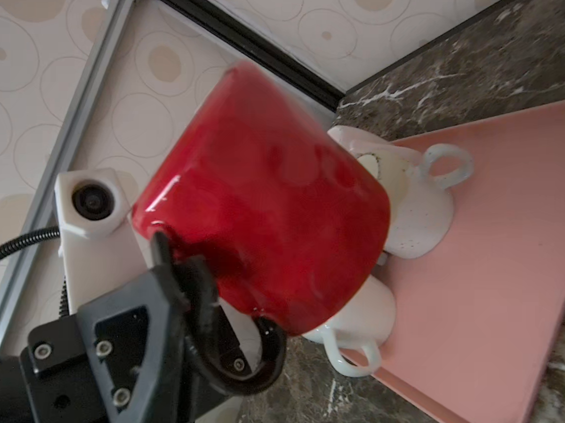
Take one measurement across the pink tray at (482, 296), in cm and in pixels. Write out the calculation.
Physical size ≈ 26.8 cm
Opposite edges: (420, 408), (519, 111)
Size in the image = √((519 − 420)² + (408 − 111)²) = 313 px
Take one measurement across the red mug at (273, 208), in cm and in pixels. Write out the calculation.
Physical size ≈ 8.4 cm
Opposite edges: (181, 136), (365, 280)
Size in the image = √((365 − 181)² + (280 − 136)²) = 234 px
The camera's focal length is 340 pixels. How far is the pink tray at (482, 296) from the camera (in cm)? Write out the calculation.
Depth = focal length × physical size ÷ size in the image = 340 × 26.8 ÷ 313 = 29.1 cm
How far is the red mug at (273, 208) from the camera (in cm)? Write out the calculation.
Depth = focal length × physical size ÷ size in the image = 340 × 8.4 ÷ 234 = 12.2 cm
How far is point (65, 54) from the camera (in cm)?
54.6
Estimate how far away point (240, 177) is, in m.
0.113
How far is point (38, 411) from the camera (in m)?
0.145
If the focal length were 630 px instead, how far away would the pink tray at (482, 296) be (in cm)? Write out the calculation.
Depth = focal length × physical size ÷ size in the image = 630 × 26.8 ÷ 313 = 53.9 cm
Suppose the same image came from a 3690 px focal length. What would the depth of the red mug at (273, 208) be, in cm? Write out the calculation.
Depth = focal length × physical size ÷ size in the image = 3690 × 8.4 ÷ 234 = 132.5 cm
